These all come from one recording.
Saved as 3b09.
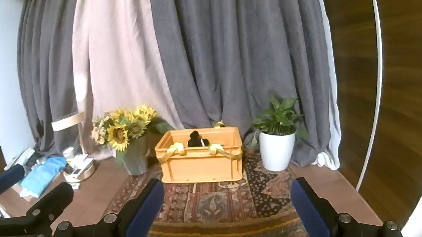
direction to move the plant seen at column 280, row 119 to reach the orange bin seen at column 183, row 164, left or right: left
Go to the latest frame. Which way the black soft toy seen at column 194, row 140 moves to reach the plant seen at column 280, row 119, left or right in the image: right.
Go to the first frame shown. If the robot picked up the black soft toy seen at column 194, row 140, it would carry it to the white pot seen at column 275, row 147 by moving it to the right in the frame.
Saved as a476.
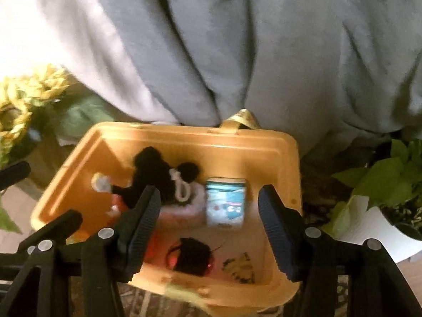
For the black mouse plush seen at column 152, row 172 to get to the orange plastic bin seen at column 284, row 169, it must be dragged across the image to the right.
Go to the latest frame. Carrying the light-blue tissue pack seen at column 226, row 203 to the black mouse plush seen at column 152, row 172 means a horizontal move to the left in the frame.
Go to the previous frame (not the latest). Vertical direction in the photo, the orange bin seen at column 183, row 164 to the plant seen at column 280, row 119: up.
